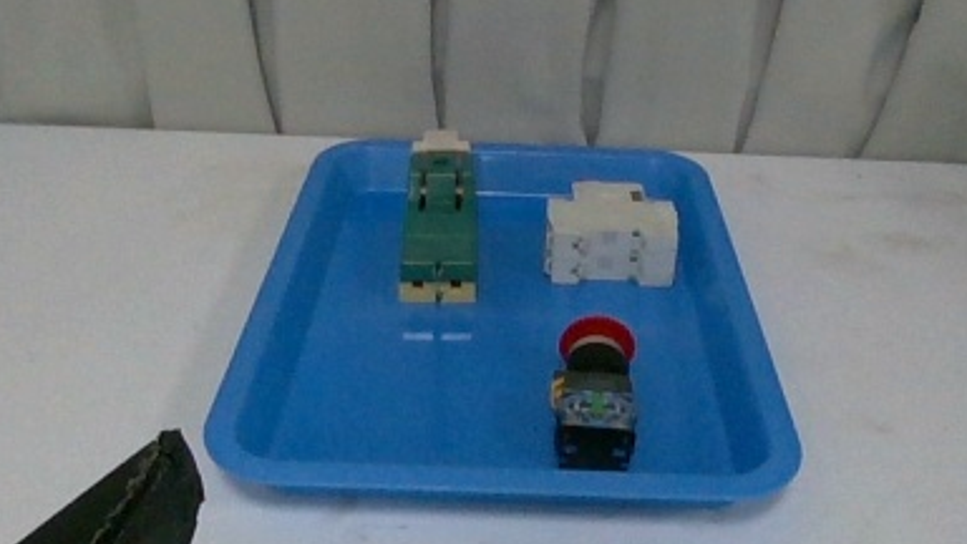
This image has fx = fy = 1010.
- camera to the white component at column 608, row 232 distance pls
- 589 millimetres
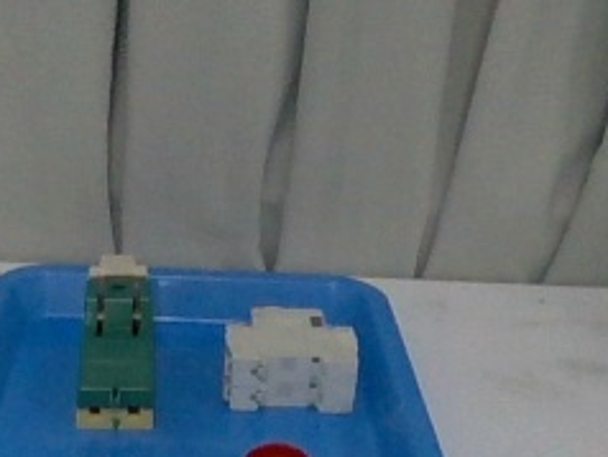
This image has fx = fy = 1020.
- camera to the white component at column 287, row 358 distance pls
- 591 millimetres
